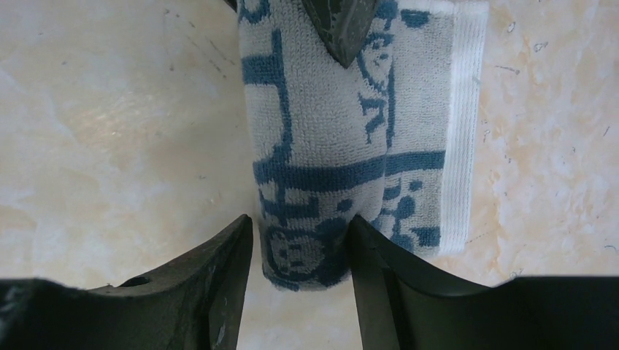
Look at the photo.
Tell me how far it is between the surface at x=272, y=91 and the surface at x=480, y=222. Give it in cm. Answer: Around 16.8 cm
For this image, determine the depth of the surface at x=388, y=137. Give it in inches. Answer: Around 5.9 in
